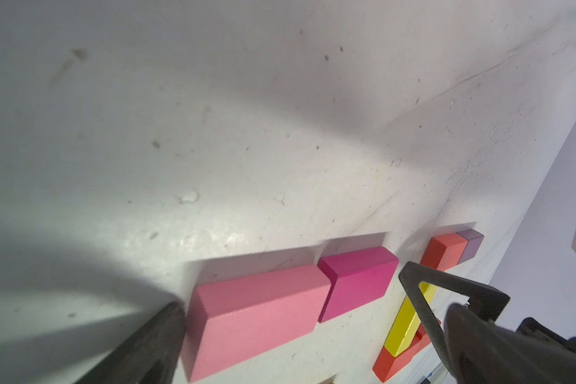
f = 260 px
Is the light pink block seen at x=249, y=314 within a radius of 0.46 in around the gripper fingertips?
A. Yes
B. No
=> B. No
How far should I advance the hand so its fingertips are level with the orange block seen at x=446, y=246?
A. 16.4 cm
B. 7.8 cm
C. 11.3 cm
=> C. 11.3 cm
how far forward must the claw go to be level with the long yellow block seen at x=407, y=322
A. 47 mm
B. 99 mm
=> B. 99 mm
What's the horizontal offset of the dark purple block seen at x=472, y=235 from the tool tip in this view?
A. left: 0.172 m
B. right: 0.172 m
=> B. right: 0.172 m
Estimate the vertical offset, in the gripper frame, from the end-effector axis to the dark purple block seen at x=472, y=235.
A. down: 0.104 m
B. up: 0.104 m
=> A. down: 0.104 m
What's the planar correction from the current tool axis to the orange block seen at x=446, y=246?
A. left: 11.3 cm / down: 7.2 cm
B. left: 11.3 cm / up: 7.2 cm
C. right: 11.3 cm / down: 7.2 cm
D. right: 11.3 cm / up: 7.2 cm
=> C. right: 11.3 cm / down: 7.2 cm
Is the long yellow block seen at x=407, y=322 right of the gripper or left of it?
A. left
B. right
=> B. right
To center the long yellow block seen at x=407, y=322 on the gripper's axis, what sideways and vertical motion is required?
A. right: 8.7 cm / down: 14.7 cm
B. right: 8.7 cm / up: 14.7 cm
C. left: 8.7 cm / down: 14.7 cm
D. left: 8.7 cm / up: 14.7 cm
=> A. right: 8.7 cm / down: 14.7 cm
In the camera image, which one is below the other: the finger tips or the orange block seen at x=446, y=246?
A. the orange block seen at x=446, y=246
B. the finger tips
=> B. the finger tips
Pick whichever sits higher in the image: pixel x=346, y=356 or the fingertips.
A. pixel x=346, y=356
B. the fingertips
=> B. the fingertips
